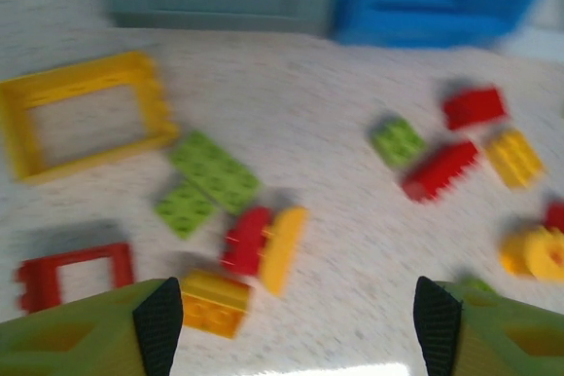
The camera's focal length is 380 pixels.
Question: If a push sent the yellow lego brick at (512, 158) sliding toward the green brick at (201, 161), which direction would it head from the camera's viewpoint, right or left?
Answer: Left.

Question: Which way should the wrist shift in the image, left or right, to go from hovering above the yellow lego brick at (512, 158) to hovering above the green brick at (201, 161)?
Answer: Left.

